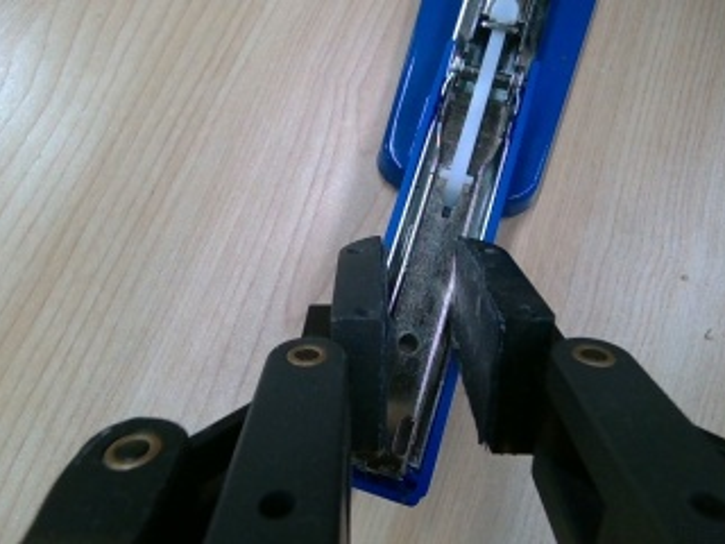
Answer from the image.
Prompt: Of the two, the surface at (397, 463) and the surface at (513, 223), which one is farther back?
Response: Farther: the surface at (513, 223)

Prompt: Of the surface at (456, 60) and the surface at (184, 94), which one is farther from the camera?
Response: I think the surface at (184, 94).

Prompt: Need depth of the surface at (275, 284) from the camera. Measure in centimeters.
Response: 15 centimetres or so.

Prompt: How far does the camera sit from the surface at (529, 198), in centimeters?
Response: About 14 centimetres.

